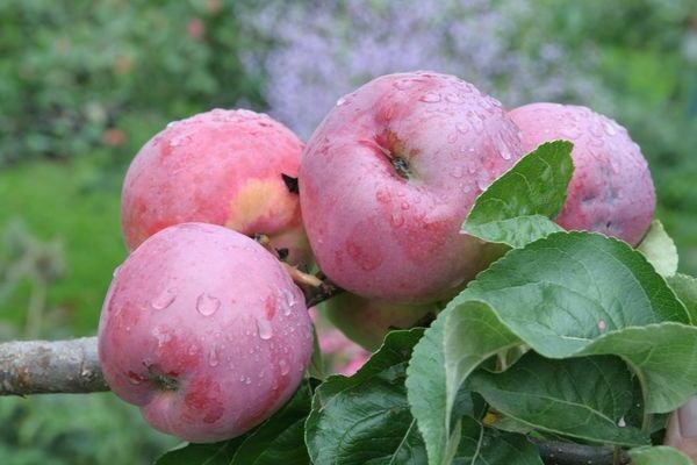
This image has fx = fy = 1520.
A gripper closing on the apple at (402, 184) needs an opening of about 0.084 m.
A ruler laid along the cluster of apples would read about 0.196 m.
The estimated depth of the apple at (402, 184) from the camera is 0.537 m.
